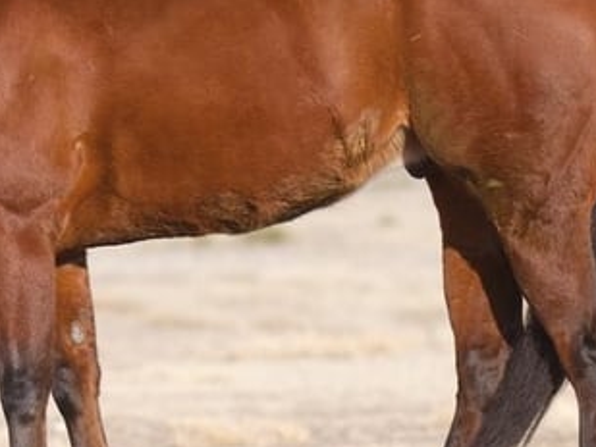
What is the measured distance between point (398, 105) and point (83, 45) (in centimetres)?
125

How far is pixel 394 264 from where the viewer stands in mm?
62873

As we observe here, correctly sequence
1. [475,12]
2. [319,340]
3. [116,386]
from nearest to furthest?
[475,12] < [116,386] < [319,340]

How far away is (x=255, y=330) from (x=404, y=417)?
16.8 meters

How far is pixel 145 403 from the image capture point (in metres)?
36.3

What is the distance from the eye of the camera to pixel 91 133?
53.4 feet

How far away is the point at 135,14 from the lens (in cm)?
1640

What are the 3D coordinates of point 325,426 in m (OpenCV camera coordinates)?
(0.21, 1.57, 32.76)

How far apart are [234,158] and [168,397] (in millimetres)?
21415

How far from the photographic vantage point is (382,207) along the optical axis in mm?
79312

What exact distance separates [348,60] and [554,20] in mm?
786

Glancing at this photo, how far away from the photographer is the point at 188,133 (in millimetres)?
16164

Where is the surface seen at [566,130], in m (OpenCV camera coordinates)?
(1.00, -0.35, 15.90)

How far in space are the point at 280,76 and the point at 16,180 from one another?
42.7 inches

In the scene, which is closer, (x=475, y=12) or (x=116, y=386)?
(x=475, y=12)

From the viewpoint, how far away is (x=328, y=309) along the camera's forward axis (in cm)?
5315

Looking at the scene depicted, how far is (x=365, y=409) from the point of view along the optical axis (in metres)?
35.1

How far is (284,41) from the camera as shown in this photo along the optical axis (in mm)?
16045

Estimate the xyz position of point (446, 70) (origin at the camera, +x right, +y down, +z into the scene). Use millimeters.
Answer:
(553, -571, 15835)

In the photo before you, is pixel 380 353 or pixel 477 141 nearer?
pixel 477 141

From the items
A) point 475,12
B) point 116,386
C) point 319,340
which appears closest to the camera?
point 475,12

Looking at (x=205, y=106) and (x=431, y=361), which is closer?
(x=205, y=106)

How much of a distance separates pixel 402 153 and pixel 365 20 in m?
0.66
